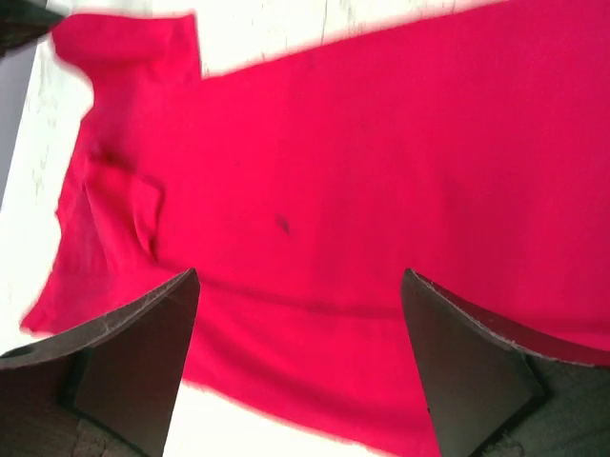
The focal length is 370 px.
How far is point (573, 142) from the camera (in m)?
0.239
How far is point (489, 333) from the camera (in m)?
0.084
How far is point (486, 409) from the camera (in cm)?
8.1
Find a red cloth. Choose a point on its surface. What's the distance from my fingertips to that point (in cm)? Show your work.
Where the fingertips would meet: at (298, 281), depth ≈ 14.9 cm
Red cloth: at (315, 190), depth ≈ 32.5 cm
Forward = object depth - fingertip depth = 32.5 - 14.9 = 17.6 cm
Right of the fingertips ≈ 1.2 cm
Down from the fingertips ≈ -5.4 cm
Distance = √(forward² + right² + down²) = √(17.6² + 1.2² + (-5.4)²) = 18.4 cm
